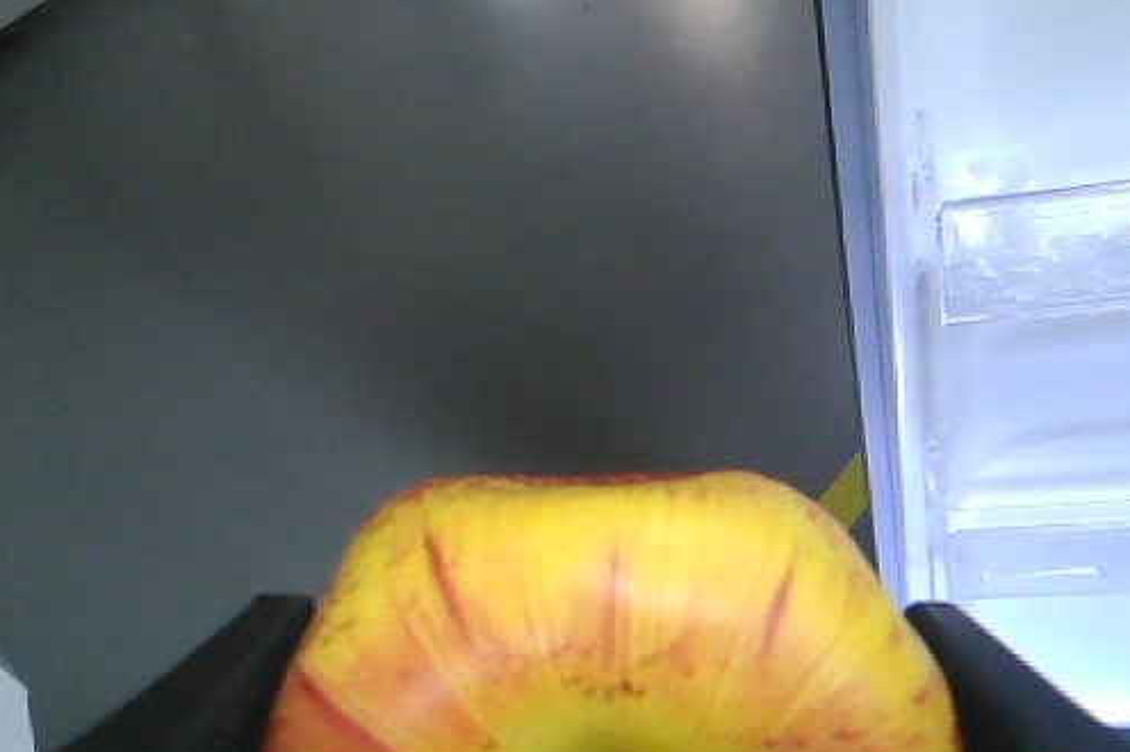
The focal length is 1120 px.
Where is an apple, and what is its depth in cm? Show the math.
Position in the image: (618, 730)
Edge pixels: (269, 726), (955, 726)
Apparent span = 955 - 269 = 686 px
Actual span ≈ 5.8 cm
Distance = focal length × actual span / apparent span = 1120 × 5.8 / 686 = 9.5 cm
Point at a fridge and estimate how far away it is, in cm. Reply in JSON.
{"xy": [1087, 80], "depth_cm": 58.1}
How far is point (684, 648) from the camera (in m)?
0.094
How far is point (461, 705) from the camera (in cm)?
9.3
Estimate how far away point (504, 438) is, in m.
1.623
